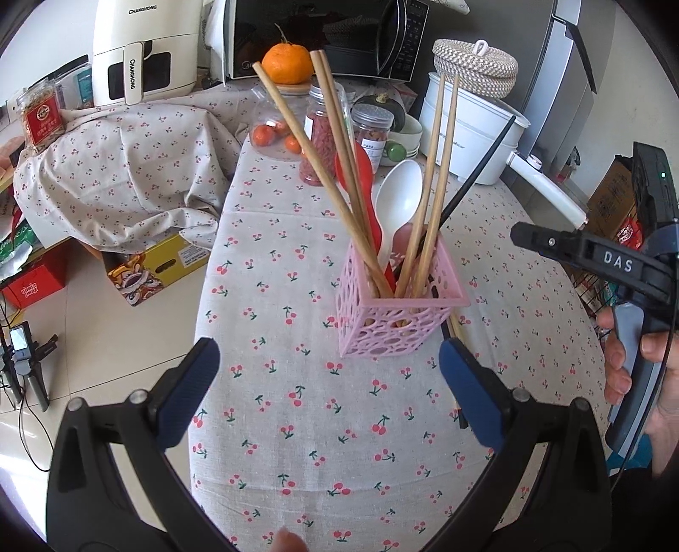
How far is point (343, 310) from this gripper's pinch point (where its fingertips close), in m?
0.091

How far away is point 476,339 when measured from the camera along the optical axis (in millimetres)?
248

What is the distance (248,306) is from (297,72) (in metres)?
0.328

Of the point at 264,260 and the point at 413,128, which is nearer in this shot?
the point at 264,260

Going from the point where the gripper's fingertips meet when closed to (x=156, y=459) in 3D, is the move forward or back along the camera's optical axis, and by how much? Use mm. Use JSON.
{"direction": "back", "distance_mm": 90}

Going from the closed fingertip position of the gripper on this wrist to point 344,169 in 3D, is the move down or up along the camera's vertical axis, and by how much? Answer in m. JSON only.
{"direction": "up", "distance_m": 0.089}

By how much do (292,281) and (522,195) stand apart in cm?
98.6

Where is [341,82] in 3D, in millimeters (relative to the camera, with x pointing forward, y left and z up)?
(512, -32, 440)

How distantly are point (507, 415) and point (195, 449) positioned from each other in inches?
8.25

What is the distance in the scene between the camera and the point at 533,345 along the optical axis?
24.7cm

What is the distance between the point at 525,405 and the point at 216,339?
0.747 feet

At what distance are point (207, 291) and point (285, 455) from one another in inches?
6.76

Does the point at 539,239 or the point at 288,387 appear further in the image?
the point at 288,387

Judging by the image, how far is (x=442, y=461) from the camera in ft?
0.540

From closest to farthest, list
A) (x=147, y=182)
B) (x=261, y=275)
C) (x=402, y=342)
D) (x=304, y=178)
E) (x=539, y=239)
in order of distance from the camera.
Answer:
1. (x=539, y=239)
2. (x=402, y=342)
3. (x=261, y=275)
4. (x=304, y=178)
5. (x=147, y=182)

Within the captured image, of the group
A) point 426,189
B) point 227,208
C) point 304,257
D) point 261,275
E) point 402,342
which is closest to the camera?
point 426,189

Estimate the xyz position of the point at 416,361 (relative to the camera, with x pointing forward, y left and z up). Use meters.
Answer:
(0.228, -0.085, -0.090)

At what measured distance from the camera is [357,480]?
15.3cm

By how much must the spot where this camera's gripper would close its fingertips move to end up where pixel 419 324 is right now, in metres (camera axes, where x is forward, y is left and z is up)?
(0.049, -0.067, -0.007)

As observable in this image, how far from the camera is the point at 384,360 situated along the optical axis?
0.740 feet

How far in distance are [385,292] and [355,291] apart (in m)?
0.021

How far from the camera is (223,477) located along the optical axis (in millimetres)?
139

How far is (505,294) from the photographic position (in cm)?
29.5

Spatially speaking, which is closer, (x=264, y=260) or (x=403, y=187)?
(x=403, y=187)

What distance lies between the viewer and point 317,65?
10.4 centimetres

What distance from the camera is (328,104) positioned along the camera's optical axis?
0.388ft

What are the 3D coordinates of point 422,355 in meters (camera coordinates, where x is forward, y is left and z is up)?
(0.232, -0.091, -0.086)
